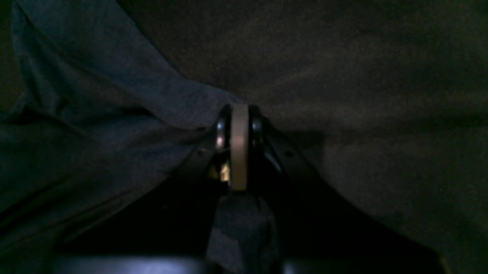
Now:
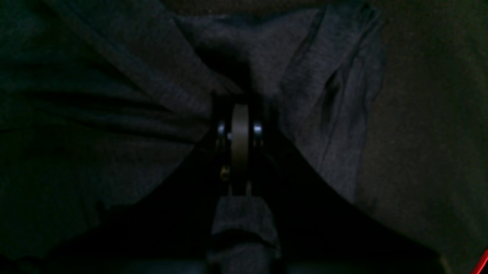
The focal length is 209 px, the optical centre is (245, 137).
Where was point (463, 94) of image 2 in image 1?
[465, 227]
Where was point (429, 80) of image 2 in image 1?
[428, 221]
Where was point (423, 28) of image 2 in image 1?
[408, 187]
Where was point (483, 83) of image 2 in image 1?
[481, 216]
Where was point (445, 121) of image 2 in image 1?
[456, 249]
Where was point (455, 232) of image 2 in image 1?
out of view
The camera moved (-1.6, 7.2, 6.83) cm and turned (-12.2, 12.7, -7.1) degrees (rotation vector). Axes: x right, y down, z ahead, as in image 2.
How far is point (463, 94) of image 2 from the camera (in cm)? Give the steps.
Same point in image 1: (465, 227)
Lens distortion: too large to triangulate
Depth by eye ≈ 12.4 cm
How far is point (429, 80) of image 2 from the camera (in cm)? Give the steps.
Same point in image 1: (428, 221)
Lens distortion: small
Corrected for the turn = (428, 221) rotated by (12.2, -12.7, 7.1) degrees = (344, 180)
Disparity in y = 180 - 80 = 100 px
Pixels from centre = 180 - 137 = 43 px
Depth = (focal length × move down - pixels from centre × move ahead) / disparity = (209 × 7.2 - 43 × 6.83) / 100 = (1504.8 - 293.69) / 100 = 1211.11 / 100 = 12.1 cm
